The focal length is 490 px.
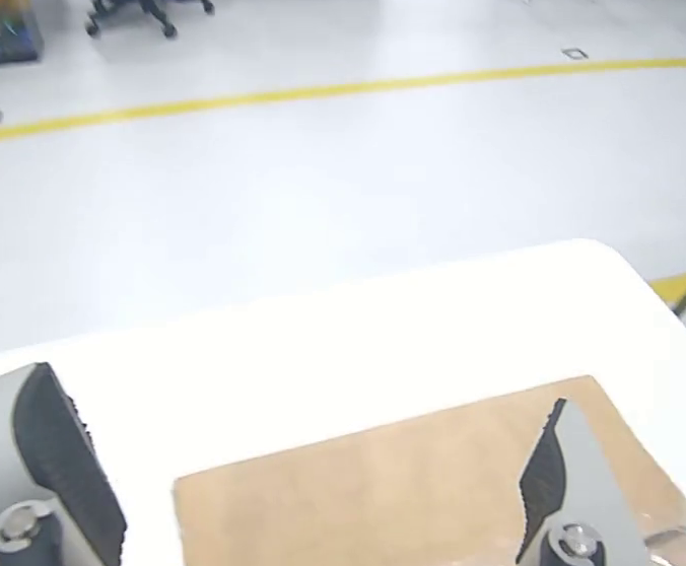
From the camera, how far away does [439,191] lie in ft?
6.131

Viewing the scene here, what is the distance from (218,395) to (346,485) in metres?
0.263

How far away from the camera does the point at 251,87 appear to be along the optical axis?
229.9 centimetres

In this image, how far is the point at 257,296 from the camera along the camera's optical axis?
143.0cm

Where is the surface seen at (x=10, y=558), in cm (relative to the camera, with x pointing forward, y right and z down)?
(6.2, -5.1, 4.1)

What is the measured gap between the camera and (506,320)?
0.618 metres

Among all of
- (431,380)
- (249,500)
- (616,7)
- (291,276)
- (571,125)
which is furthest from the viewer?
(616,7)

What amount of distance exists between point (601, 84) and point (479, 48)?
0.626m

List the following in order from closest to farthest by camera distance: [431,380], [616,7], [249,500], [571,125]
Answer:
1. [249,500]
2. [431,380]
3. [571,125]
4. [616,7]

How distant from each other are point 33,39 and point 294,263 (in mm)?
1844

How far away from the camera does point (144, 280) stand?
1.433 meters

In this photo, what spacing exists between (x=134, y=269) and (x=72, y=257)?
206 millimetres

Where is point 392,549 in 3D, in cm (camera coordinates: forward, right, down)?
(25.3, 2.9, 14.9)

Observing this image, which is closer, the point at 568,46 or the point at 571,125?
the point at 571,125

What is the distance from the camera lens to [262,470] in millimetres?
288

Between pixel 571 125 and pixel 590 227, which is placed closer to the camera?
pixel 590 227

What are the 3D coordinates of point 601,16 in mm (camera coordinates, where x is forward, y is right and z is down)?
(3238, 1542, -1582)

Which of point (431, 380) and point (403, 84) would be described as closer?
point (431, 380)

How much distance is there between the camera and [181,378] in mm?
518

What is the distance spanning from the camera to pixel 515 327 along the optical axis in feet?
2.006

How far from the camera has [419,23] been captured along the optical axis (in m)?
2.934

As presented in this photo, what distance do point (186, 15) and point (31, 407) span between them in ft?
10.365

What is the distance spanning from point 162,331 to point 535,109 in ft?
7.364
